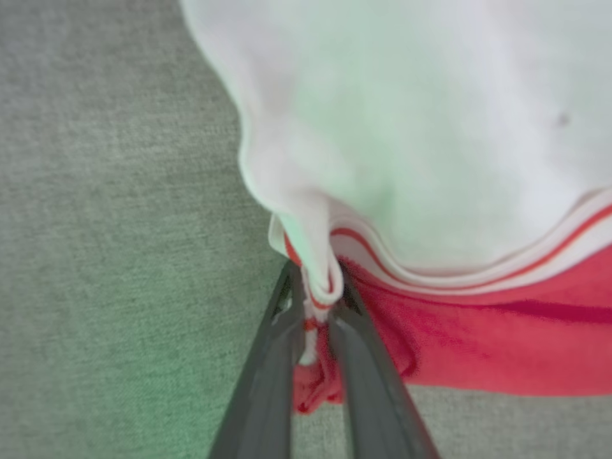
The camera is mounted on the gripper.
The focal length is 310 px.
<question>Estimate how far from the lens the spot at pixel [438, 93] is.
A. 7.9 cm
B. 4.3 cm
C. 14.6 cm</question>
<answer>A</answer>
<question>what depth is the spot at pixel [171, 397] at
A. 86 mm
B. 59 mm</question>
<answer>A</answer>
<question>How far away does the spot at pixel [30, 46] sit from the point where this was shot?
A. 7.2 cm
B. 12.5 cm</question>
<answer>A</answer>
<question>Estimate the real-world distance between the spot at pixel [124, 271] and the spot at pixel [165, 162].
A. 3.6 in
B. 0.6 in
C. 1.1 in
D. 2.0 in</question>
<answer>C</answer>
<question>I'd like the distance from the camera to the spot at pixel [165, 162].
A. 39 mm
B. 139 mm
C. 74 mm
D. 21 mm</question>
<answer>C</answer>
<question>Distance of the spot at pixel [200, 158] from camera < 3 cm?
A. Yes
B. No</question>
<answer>B</answer>
